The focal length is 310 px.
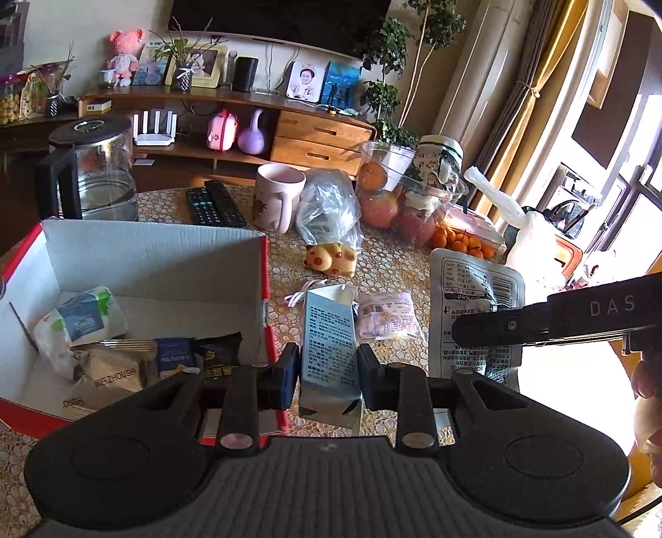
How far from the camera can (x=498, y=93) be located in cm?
133.8

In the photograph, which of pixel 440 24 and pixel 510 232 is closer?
pixel 510 232

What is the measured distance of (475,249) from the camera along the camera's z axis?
653mm

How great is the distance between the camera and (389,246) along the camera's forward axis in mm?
593

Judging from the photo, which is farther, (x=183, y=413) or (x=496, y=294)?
(x=496, y=294)

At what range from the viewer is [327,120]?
4.840 ft

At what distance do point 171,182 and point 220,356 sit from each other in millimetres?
1533

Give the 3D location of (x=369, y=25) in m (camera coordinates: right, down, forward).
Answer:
(0.242, -1.423, 1.321)

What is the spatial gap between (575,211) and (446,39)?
1.41 m

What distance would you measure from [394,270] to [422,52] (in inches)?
61.97

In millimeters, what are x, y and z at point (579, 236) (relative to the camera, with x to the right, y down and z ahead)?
(1970, -304, 1812)

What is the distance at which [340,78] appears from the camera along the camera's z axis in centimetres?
160.9

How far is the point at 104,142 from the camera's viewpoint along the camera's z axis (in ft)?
0.93

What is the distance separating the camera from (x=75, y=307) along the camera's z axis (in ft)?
0.77

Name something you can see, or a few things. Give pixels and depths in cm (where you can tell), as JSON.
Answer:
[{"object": "fruit bowl", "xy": [409, 194], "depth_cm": 57.7}, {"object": "small blue-white carton", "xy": [329, 331], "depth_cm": 15.0}, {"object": "red-and-white box", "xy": [157, 256], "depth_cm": 30.8}, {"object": "clear plastic bag", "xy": [329, 207]}, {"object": "pink mug", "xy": [275, 196], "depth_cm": 47.8}, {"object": "glass kettle", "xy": [97, 165]}]

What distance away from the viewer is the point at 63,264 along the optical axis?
0.28 metres

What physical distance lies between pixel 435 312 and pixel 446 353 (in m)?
0.03

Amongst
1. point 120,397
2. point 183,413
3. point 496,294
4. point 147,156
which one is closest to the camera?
point 183,413
